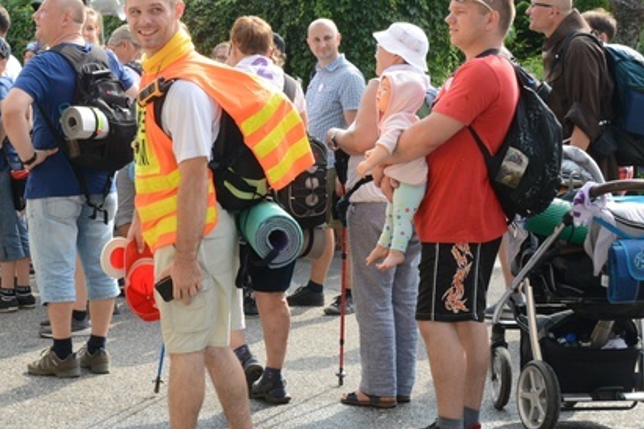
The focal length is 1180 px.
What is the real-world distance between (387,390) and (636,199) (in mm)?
1556

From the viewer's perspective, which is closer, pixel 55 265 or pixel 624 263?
pixel 624 263

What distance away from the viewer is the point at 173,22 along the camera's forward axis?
467 cm

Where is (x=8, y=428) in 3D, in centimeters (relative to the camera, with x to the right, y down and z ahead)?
(-151, 103, 566)

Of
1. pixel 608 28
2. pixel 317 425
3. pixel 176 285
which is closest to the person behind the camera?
pixel 176 285

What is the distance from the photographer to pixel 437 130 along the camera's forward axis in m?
4.79

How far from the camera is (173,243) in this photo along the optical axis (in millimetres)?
4562

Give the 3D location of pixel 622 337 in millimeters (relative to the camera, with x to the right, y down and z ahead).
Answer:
(1409, 576, 5655)

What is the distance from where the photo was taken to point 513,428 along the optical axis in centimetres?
566

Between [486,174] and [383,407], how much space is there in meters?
1.59

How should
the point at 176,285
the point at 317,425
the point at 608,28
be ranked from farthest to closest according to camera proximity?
the point at 608,28
the point at 317,425
the point at 176,285

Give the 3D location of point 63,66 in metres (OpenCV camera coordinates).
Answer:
(-1.41, -0.81, 6.36)

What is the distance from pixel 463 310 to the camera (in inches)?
195

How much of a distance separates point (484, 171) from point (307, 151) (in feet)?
2.42

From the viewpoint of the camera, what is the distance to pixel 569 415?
5.88 meters

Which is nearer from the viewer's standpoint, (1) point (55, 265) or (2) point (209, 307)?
(2) point (209, 307)

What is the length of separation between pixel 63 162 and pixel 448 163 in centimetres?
245

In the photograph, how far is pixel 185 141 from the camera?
4382 millimetres

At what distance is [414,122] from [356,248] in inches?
43.4

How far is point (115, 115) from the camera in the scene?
20.7 ft

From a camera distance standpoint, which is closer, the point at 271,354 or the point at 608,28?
the point at 271,354

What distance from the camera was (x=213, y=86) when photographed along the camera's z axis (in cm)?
453

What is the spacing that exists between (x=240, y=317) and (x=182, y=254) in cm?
123
